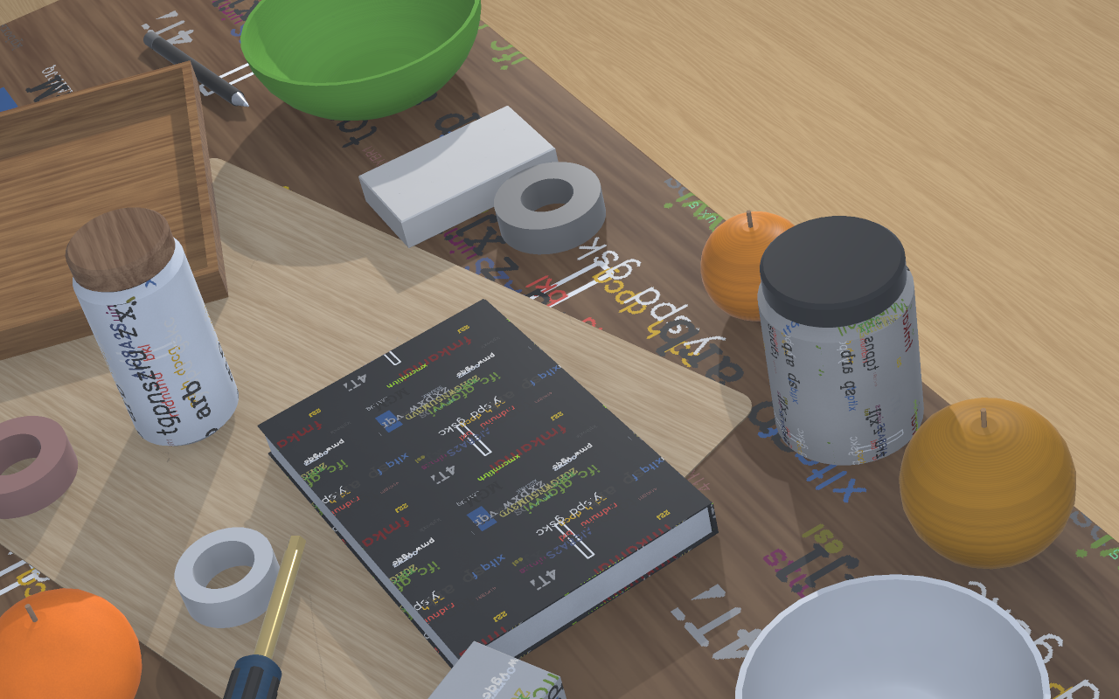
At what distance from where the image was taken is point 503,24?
2.761 m

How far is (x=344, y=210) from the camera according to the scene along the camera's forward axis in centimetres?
123.3

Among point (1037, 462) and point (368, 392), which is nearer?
point (1037, 462)

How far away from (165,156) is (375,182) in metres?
0.177

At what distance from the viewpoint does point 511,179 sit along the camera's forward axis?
119.3 centimetres

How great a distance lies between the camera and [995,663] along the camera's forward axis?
2.849 ft

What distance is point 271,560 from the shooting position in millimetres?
988

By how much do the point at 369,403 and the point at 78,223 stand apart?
0.313 meters

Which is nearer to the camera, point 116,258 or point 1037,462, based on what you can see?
point 1037,462

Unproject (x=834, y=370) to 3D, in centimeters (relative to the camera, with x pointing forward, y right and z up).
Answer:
(94.5, 13.1, -1.0)

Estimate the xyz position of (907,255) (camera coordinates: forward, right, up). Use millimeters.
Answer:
(2242, 394, 106)

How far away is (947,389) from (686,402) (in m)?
1.078

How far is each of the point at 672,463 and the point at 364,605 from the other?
0.173 metres

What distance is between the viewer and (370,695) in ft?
3.075

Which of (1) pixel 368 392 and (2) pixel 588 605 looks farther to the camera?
(1) pixel 368 392

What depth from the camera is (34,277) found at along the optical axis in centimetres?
123.1

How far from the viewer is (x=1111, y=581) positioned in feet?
2.988
